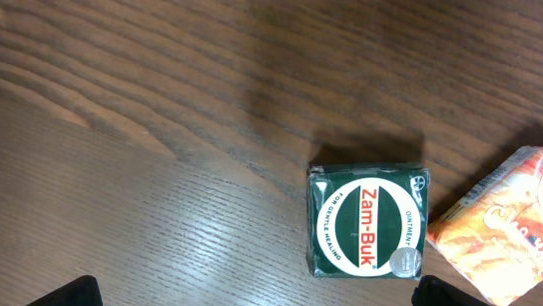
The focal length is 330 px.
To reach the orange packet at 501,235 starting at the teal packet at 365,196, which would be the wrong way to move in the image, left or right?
left
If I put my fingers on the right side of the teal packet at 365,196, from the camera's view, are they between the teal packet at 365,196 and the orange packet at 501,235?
yes
